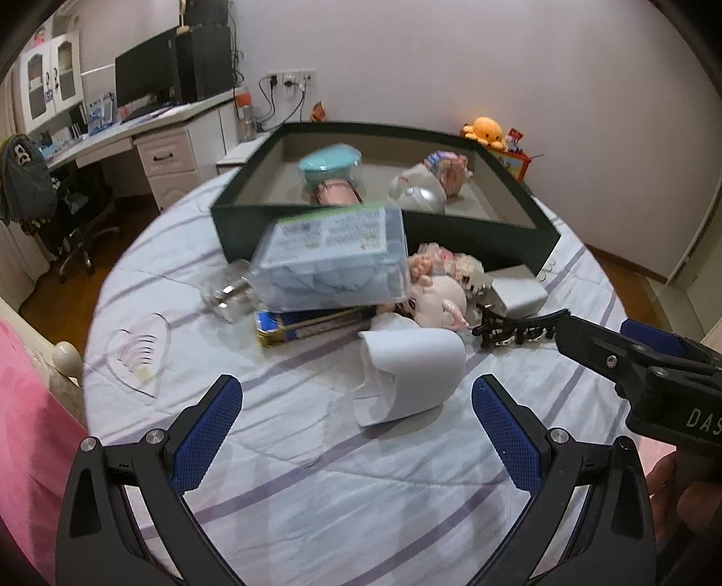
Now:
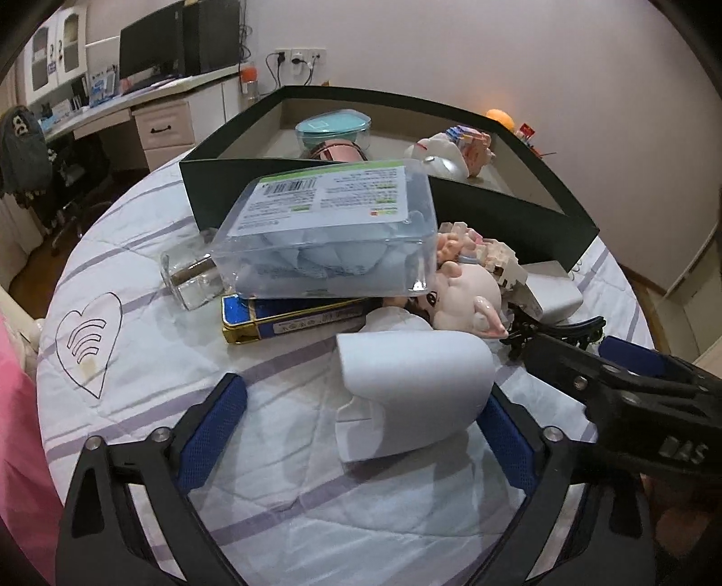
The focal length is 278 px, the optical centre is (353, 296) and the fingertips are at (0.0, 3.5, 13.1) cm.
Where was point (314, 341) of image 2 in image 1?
[327, 341]
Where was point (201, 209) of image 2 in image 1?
[229, 244]
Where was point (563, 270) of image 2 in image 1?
[530, 272]
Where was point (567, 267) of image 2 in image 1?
[536, 269]
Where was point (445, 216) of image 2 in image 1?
[422, 238]
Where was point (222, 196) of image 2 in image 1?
[246, 233]
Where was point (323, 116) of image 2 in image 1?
[320, 153]
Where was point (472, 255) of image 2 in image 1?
[441, 269]
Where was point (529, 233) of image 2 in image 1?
[496, 245]
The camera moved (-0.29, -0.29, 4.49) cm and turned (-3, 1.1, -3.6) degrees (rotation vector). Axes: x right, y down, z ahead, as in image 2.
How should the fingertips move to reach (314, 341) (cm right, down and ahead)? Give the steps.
Match in image 1: (327, 341)
Lens distortion: small
With the camera's turn undone = (327, 341) rotated by (3, -1.1, 3.6) degrees = (319, 324)
Shift in y = 324 − 341 = -17 px
Pixels from centre = 324 − 296 = 28 px
Depth = (focal length × move down − pixels from centre × move ahead) / shift = (278 × (-0.29) − 28 × 4.49) / (-17) = (-80.62 − 125.72) / (-17) = -206.34 / (-17) = 12.1 cm
Right of the camera = (x − centre x) × depth / focal length = (314 − 353) × 12.1 / 278 = -1.7 cm
Down from the camera = (y − centre y) × depth / focal length = (341 − 296) × 12.1 / 278 = 2.0 cm
From the fingertips = (right, down, depth) − fingertips = (-1.7, 2.0, 12.1) − (0.0, 3.5, 13.1) = (-1.7, -1.5, -1.0) cm
Would the fingertips close on that exact spot? maybe
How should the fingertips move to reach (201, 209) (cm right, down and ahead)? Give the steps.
Match in image 1: (229, 244)
Lens distortion: too large to triangulate
Depth ≈ 14.9 cm
Right of the camera ≈ -9.6 cm
Down from the camera ≈ -5.4 cm
From the fingertips = (right, down, depth) − fingertips = (-9.6, -5.4, 14.9) − (0.0, 3.5, 13.1) = (-9.6, -8.9, 1.8) cm
Would the fingertips close on that exact spot? no
